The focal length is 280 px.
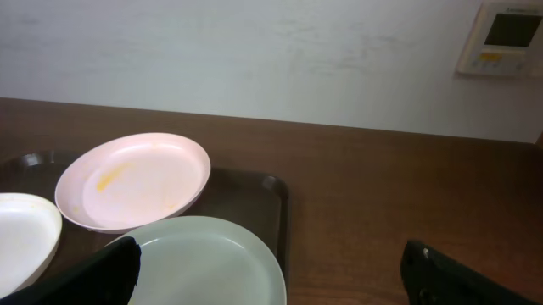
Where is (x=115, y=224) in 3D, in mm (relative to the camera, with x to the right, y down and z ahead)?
(-177, 84, 316)

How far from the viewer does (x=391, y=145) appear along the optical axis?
1.815ft

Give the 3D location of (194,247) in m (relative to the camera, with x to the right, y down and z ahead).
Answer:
(-0.078, 0.102, 0.290)

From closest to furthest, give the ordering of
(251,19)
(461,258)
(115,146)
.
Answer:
(461,258)
(115,146)
(251,19)

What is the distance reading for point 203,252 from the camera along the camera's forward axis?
28.6 cm

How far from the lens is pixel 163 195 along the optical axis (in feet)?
1.19

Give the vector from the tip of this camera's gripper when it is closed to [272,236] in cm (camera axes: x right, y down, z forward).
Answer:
(0.5, 6.5, 22.6)

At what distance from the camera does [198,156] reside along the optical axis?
40.0 centimetres

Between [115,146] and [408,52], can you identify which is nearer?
[115,146]

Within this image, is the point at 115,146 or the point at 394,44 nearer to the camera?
the point at 115,146

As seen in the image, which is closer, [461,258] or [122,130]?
[461,258]

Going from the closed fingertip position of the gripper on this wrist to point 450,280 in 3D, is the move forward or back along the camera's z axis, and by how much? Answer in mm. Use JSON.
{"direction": "back", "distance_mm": 25}

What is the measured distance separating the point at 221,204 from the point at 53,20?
1.750 ft

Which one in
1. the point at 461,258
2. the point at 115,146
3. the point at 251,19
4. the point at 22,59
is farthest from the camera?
the point at 22,59

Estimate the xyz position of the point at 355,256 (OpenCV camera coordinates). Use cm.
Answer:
(9.5, 11.6, 30.3)

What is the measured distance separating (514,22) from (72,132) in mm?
842

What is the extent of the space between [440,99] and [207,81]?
49.8cm

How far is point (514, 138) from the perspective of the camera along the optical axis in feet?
2.01

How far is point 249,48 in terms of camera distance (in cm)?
55.2

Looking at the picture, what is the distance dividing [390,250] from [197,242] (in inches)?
8.57

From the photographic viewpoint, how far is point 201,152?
0.40 meters

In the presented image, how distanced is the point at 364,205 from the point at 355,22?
34.8 cm

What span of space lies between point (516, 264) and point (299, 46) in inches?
18.32

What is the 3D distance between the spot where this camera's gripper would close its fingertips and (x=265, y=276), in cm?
18.4

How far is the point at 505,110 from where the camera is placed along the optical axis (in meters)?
0.58

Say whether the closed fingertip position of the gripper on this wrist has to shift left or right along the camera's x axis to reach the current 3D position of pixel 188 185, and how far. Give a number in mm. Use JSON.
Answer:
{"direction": "left", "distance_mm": 108}

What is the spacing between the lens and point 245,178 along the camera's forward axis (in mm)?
414
